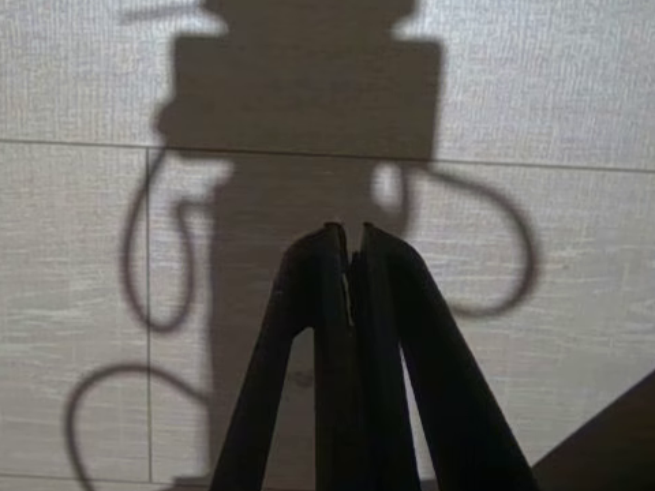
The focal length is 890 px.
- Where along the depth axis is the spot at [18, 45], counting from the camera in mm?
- Close to 426 mm.
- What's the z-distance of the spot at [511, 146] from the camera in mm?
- 453 mm, roughly.
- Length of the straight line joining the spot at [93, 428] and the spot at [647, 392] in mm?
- It comes to 312 mm.
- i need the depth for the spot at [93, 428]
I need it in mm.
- Maybe 492 mm.
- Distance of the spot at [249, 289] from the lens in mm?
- It's about 469 mm away.
